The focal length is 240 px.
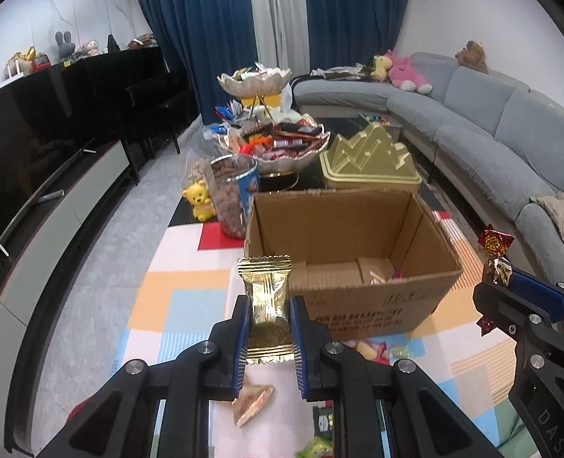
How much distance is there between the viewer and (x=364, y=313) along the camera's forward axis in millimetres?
239

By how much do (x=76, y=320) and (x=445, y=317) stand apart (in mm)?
1317

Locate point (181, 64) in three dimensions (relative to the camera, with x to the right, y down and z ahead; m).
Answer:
(-1.060, -1.837, 2.004)

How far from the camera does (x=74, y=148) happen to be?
111.9 centimetres

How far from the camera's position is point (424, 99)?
1.521 m

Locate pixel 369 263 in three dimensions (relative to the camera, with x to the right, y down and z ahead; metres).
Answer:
(0.150, 0.058, 0.388)

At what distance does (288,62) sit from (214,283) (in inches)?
100.94

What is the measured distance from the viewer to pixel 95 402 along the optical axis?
40 millimetres

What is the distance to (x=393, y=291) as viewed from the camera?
0.208 m

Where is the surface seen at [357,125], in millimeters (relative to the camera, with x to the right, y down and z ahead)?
(330, -451, 942)

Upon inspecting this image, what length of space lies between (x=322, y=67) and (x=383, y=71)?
667 millimetres

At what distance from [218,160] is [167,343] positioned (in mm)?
340

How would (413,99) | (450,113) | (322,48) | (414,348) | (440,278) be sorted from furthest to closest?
(322,48), (413,99), (450,113), (414,348), (440,278)

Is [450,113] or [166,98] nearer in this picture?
[450,113]

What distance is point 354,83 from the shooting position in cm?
169.9

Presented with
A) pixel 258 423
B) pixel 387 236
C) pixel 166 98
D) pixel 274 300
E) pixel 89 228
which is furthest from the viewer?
pixel 166 98

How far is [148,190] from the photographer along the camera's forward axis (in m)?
1.480

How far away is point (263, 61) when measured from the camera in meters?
2.055

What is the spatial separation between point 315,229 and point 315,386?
0.291 meters

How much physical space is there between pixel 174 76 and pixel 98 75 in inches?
34.80

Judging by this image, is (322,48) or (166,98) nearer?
(166,98)

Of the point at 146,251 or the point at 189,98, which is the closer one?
the point at 146,251

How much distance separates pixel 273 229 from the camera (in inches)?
13.59
